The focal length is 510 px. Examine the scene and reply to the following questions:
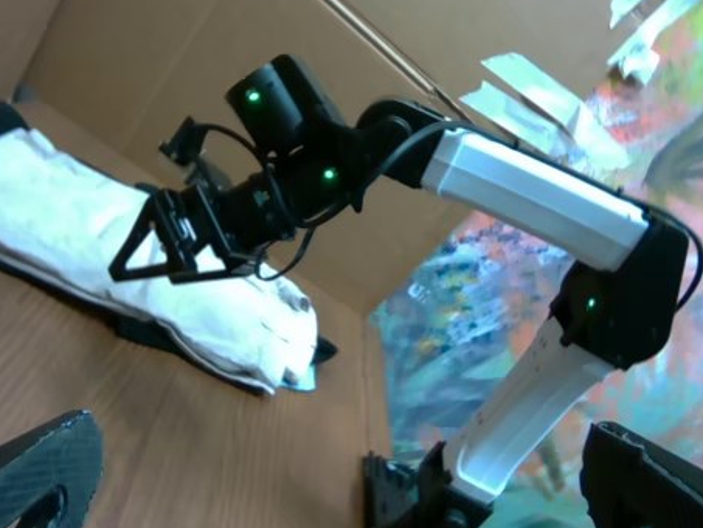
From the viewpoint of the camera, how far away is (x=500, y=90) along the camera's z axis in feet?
2.939

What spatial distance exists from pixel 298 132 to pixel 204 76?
0.584 meters

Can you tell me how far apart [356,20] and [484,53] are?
229 mm

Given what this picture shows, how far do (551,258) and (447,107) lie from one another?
1.259 feet

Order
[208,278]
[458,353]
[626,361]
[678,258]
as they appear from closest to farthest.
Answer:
1. [678,258]
2. [626,361]
3. [208,278]
4. [458,353]

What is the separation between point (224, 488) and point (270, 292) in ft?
1.119

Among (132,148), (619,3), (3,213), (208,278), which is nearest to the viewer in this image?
(208,278)

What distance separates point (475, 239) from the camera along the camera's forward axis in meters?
1.033

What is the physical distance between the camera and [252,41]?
87.1cm

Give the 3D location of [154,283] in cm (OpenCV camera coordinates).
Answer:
(-25.1, 2.5, 63.8)

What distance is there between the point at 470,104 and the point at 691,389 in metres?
0.850

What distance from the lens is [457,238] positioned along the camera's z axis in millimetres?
1034

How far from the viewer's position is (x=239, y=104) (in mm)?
403

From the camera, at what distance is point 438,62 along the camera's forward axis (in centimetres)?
87.7

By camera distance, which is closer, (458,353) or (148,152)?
(148,152)

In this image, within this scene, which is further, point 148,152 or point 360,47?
point 148,152

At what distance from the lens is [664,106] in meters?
0.919

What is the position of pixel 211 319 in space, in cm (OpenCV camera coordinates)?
(-18.9, 7.5, 68.2)

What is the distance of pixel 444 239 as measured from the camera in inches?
40.05

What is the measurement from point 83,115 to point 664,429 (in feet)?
4.758

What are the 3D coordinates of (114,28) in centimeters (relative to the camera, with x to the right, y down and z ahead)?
(-41.1, -40.7, 86.0)

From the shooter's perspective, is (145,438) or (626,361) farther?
(145,438)

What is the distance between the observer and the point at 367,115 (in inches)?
15.34
